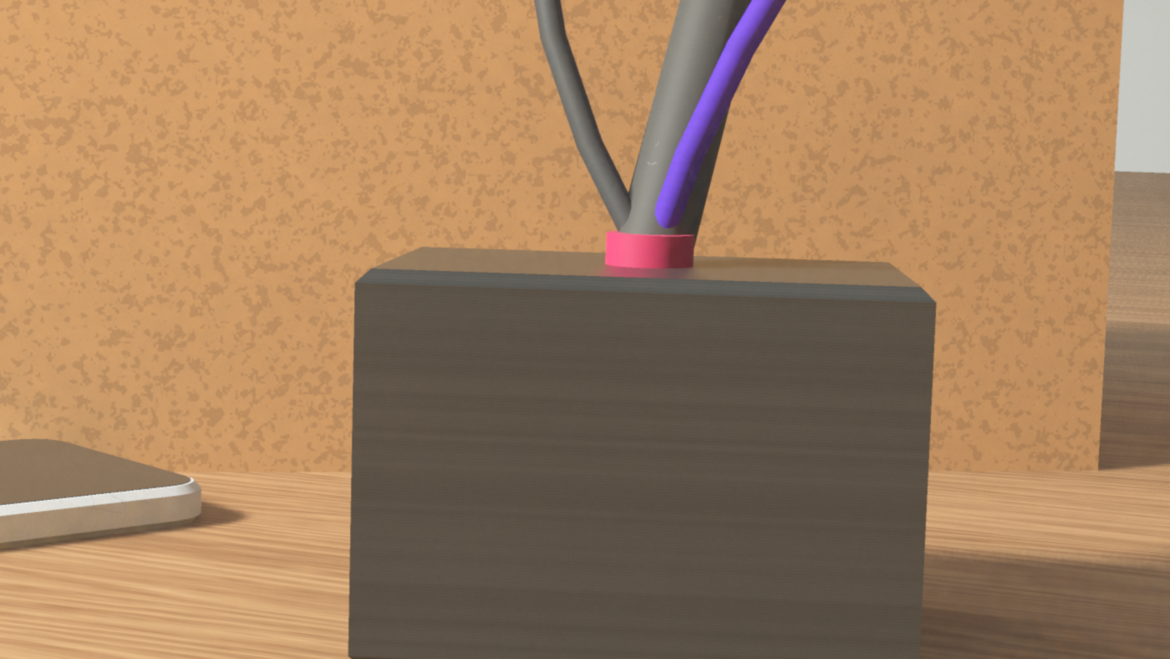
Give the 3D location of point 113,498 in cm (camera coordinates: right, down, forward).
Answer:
(-9.0, 3.2, 38.9)

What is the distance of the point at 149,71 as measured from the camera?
1.477ft

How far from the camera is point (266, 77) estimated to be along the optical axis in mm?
455

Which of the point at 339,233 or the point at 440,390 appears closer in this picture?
the point at 440,390

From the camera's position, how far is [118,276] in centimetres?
45.4

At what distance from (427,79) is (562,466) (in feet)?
0.61

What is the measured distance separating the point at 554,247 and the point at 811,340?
0.18 metres

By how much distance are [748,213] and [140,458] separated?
0.494ft

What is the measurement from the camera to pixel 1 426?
1.485ft

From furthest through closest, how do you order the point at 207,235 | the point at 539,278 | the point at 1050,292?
the point at 1050,292, the point at 207,235, the point at 539,278

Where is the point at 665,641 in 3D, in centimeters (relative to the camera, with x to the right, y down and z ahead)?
(1.2, 4.6, 29.8)

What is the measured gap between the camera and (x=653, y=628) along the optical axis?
11.72 inches

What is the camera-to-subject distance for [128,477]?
1.335ft

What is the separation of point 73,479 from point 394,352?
0.13 metres

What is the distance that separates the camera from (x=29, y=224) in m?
0.45

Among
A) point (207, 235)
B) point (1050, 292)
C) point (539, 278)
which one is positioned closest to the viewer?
point (539, 278)

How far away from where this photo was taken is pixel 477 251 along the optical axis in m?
0.34

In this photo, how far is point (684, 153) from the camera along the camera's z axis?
1.029ft

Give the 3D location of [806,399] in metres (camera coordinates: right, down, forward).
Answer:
(0.032, 0.010, 0.293)

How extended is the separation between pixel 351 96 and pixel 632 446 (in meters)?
0.19

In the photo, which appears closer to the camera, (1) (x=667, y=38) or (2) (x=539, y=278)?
(2) (x=539, y=278)

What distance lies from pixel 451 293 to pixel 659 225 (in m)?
0.04
